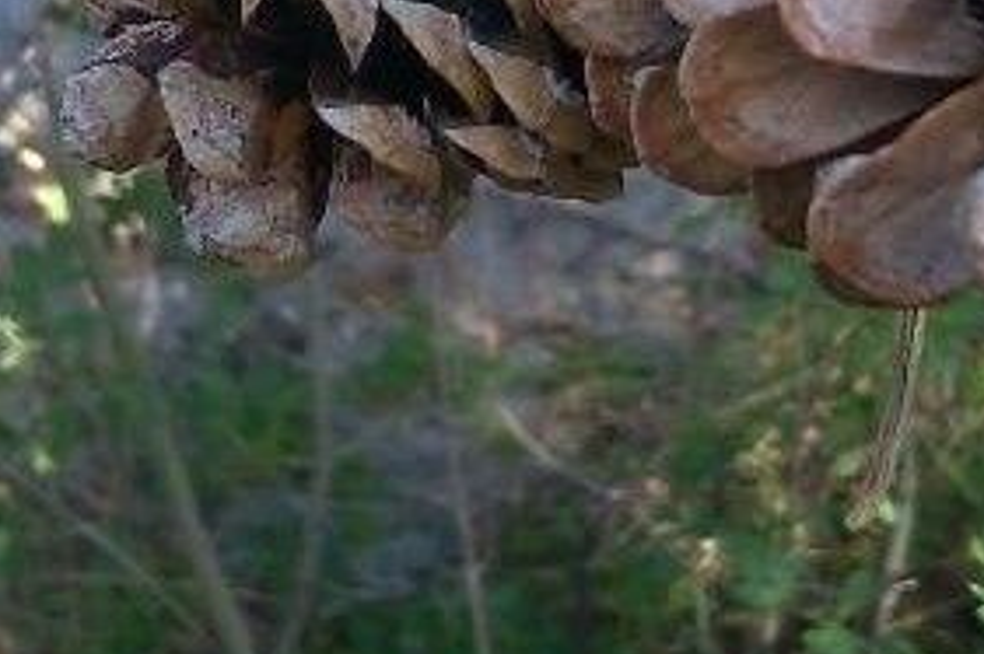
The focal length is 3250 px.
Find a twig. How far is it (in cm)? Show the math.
Pixel: (891, 417)
Edges: (859, 526), (922, 309)
Span in pixels = √((922 − 859)² + (526 − 309)²) = 226 px
True span ≈ 2.1 cm
Distance from the camera = focal length × true span ÷ span in pixels = 3250 × 2.1 ÷ 226 = 30.2 cm
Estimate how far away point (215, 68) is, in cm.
30.2
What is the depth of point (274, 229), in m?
0.30
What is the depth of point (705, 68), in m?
0.26
